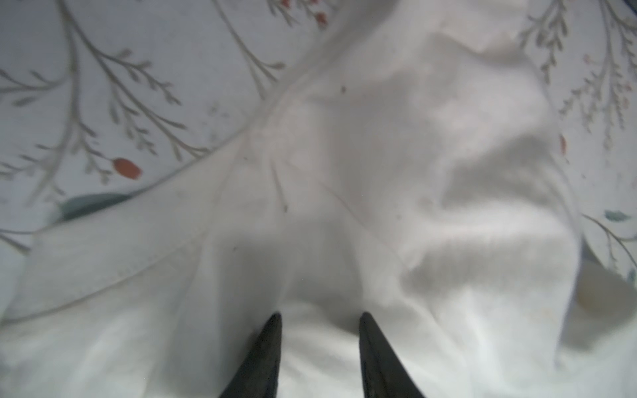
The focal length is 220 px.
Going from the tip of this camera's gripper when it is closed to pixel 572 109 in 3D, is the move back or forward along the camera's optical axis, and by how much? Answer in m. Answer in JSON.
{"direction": "forward", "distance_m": 0.021}

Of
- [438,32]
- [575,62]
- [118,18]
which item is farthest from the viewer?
[575,62]

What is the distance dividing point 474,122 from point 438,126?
0.060 feet

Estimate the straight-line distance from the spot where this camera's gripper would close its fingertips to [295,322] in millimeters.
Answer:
10

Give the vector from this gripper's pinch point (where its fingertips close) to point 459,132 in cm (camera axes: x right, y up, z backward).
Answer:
(6.2, 7.8, -0.2)

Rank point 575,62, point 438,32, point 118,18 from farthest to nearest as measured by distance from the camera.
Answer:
point 575,62, point 438,32, point 118,18

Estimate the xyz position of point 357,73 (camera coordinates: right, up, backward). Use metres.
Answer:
(0.015, 0.046, -0.088)

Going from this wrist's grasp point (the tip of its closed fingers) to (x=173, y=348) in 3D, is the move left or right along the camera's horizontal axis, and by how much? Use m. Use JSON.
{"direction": "left", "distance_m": 0.058}

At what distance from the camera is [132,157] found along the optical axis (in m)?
0.076

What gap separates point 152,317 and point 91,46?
0.292 ft

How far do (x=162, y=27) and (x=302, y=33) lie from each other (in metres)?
0.046

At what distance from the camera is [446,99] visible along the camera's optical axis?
0.312 feet

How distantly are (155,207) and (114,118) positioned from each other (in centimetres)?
2.9

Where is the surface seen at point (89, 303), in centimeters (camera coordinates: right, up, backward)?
(-8.3, -3.5, -8.0)

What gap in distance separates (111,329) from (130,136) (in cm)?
6.8

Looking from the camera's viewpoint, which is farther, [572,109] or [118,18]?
[572,109]

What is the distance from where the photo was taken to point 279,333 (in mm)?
89

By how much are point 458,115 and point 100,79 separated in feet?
0.433

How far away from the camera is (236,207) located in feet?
0.284

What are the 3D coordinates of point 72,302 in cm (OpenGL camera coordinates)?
(-8.7, -3.4, -7.9)

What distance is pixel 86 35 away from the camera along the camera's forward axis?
68mm

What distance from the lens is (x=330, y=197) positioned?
9.3 cm

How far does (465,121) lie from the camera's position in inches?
3.83

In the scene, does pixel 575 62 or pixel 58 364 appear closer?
pixel 58 364

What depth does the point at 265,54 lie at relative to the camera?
80 mm

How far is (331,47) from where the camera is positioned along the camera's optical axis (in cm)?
8.5

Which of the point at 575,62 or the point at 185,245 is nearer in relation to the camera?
the point at 185,245
